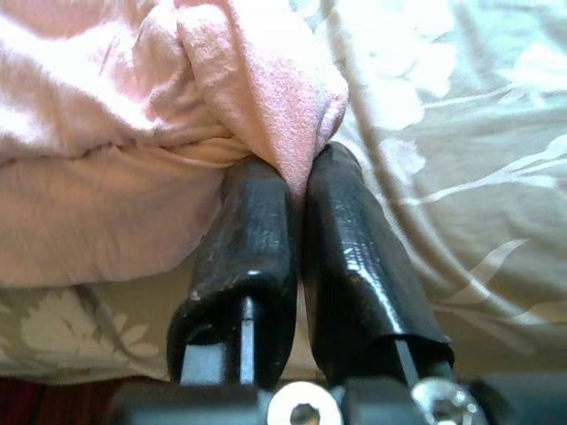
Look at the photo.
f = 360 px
the floral bedsheet located at (461, 160) distance to camera ... 18 centimeters
the spot at (349, 127) distance to camera ... 20 centimeters
camera depth of the spot at (497, 181) ... 18 centimeters
distance camera to the spot at (128, 92) ... 10 centimeters
the spot at (194, 74) distance from viewpoint ... 9 centimeters
